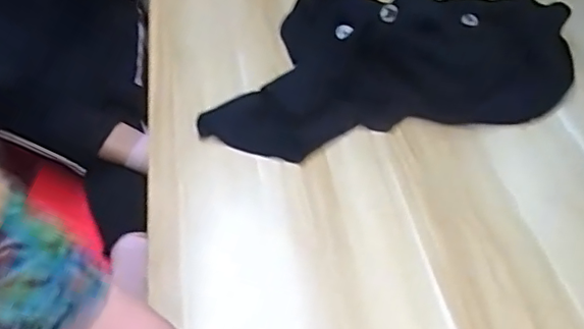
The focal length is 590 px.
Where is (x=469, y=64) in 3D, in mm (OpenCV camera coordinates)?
(245, -138, 787)

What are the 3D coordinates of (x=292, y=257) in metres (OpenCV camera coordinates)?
(0.001, 0.105, 0.675)

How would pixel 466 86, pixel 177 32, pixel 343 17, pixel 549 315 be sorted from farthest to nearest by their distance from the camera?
pixel 177 32, pixel 343 17, pixel 466 86, pixel 549 315

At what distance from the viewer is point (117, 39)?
1050 mm

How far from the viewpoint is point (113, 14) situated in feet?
3.492

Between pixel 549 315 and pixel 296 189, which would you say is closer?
pixel 549 315

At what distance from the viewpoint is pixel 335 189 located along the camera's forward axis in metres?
0.725

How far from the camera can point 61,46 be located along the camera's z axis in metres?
0.969

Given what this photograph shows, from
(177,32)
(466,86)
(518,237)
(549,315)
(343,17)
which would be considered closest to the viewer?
(549,315)

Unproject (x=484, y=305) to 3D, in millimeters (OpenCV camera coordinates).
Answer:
(205, 150, 617)

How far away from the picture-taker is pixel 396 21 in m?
0.847

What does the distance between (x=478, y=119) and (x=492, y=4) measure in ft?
0.886

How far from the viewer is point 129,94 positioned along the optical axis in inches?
40.21

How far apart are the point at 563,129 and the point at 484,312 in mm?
329

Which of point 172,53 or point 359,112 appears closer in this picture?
point 359,112

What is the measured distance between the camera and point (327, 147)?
2.536 ft

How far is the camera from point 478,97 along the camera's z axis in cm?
79.2

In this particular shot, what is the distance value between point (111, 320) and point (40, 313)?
71 mm

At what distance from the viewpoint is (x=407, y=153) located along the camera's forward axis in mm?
777

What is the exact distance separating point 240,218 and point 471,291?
0.277 metres

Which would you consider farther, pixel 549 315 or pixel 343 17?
pixel 343 17

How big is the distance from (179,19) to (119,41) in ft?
0.424

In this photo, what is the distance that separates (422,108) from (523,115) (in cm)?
14.6
